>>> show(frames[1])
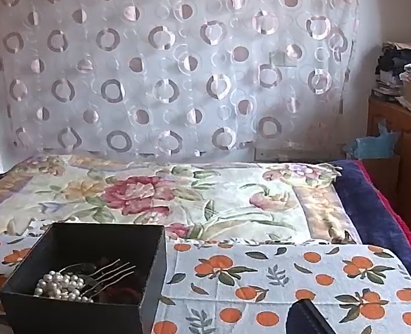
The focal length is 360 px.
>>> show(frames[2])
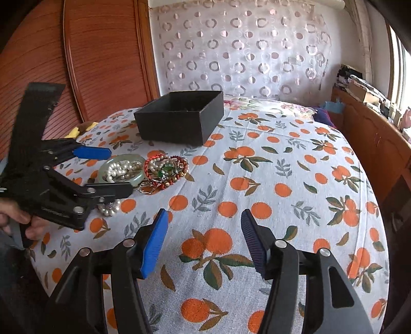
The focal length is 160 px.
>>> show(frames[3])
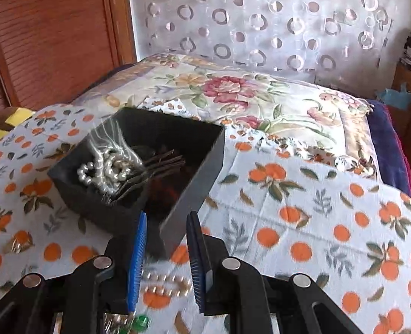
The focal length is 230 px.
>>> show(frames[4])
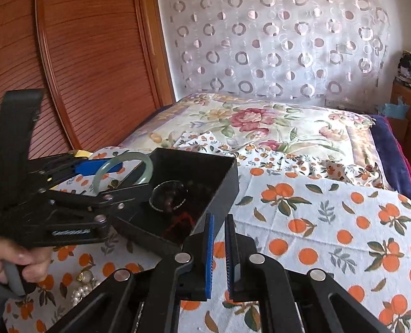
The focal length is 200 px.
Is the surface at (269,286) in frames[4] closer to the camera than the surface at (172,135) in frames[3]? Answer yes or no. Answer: yes
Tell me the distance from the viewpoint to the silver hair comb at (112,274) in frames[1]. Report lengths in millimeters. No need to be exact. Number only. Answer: 321
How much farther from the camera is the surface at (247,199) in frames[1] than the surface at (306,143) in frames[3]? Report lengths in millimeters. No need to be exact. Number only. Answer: 430
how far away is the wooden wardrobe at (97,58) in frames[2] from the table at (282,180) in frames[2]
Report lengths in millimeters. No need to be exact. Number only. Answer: 1196
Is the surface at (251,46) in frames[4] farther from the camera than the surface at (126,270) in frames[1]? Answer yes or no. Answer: yes
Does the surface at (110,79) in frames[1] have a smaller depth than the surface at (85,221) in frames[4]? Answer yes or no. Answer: no
